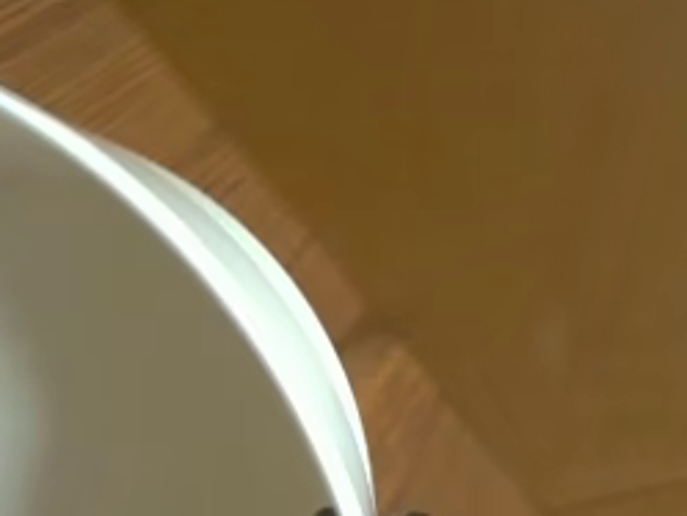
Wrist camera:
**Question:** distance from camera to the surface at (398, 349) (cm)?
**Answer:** 49 cm

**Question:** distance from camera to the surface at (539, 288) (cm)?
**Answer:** 44 cm

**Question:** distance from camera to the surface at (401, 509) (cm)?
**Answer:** 43 cm

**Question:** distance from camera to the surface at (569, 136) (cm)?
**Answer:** 39 cm

